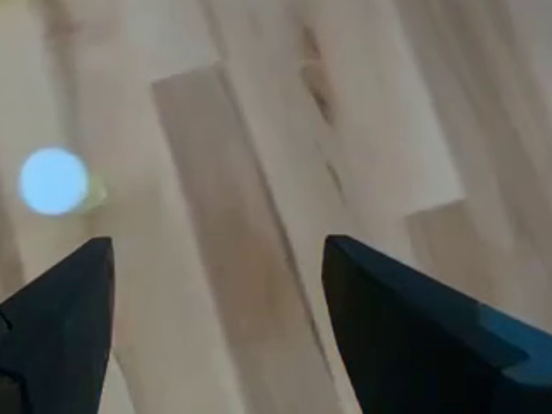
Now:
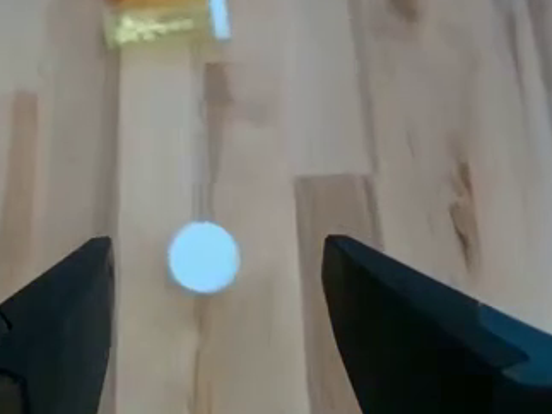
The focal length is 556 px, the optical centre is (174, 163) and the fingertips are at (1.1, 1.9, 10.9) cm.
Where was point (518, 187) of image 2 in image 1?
[361, 36]
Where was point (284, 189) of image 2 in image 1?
[142, 97]
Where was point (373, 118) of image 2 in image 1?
[212, 7]
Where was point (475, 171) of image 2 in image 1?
[319, 32]
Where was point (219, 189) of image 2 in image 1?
[82, 114]
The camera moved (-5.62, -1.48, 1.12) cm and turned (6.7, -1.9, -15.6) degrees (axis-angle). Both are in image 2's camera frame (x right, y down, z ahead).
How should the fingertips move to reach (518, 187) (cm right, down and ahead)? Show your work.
Match in image 1: (361, 36)
Lens distortion: small
Without the rotation = (361, 36) rotated by (-6.7, 1.9, 15.6) degrees = (397, 158)
Shift in x = 397 - 518 = -121 px
Pixels from centre = 397 - 174 = 223 px
Depth = (focal length · move right - pixels from centre · move ahead) / shift = (556 · (-5.62) - 223 · 1.12) / (-121) = (-3124.72 - 249.76) / (-121) = -3374.48 / (-121) = 27.9 cm
Right of the camera = (x - centre x) · depth / focal length = (518 - 174) · 27.9 / 556 = 17.3 cm
Down from the camera = (y - centre y) · depth / focal length = (187 - 163) · 27.9 / 556 = 1.2 cm
From the fingertips = (right, down, depth) - fingertips = (17.3, 1.2, 27.9) - (1.1, 1.9, 10.9) = (16.2, -0.7, 17.0) cm
Would closing now pinch that exact spot? no
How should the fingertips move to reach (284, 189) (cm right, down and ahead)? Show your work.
Match in image 1: (142, 97)
Lens distortion: small
Without the rotation = (142, 97) rotated by (-6.7, 1.9, 15.6) degrees = (170, 158)
Shift in x = 170 - 284 = -114 px
Pixels from centre = 170 - 174 = -4 px
Depth = (focal length · move right - pixels from centre · move ahead) / shift = (556 · (-5.62) - (-4) · 1.12) / (-114) = (-3124.72 - (-4.48)) / (-114) = -3120.24 / (-114) = 27.4 cm
Right of the camera = (x - centre x) · depth / focal length = (284 - 174) · 27.4 / 556 = 5.4 cm
Down from the camera = (y - centre y) · depth / focal length = (189 - 163) · 27.4 / 556 = 1.3 cm
From the fingertips = (right, down, depth) - fingertips = (5.4, 1.3, 27.4) - (1.1, 1.9, 10.9) = (4.3, -0.6, 16.5) cm
Would closing now pinch that exact spot? no
